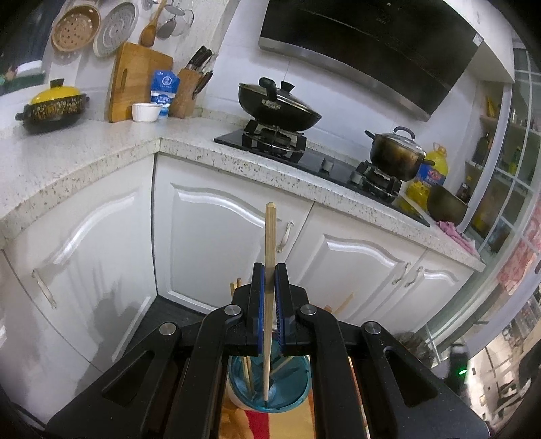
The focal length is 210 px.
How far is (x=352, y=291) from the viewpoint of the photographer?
668 mm

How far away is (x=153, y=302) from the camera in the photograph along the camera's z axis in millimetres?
806

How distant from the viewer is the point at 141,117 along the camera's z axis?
53.1cm

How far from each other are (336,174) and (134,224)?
0.618 meters

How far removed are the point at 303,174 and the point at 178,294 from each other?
2.302 feet

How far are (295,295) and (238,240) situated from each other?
524mm

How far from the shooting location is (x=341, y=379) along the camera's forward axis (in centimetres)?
4.4

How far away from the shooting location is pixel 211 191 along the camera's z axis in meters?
0.537

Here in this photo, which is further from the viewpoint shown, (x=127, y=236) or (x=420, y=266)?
(x=420, y=266)

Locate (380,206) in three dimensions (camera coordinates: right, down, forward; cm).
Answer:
(31.5, -4.1, 52.2)

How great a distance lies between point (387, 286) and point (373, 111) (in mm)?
820

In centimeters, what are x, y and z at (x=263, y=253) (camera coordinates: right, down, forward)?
(-1.3, 9.7, 61.8)

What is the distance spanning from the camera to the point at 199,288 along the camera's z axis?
748 millimetres

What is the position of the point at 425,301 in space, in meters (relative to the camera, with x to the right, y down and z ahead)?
(0.699, 0.359, 0.676)

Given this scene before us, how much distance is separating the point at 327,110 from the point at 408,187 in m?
0.604

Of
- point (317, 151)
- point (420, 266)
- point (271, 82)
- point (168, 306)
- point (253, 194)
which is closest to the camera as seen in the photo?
point (271, 82)

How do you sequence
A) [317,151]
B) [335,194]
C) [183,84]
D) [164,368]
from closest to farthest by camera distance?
[164,368], [335,194], [183,84], [317,151]

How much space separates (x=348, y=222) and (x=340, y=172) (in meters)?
0.210

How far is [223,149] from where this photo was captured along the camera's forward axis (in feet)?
1.602

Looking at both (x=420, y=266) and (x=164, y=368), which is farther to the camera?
(x=420, y=266)

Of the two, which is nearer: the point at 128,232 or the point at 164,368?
the point at 164,368

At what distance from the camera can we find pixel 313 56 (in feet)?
2.267

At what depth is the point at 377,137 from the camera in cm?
67.8
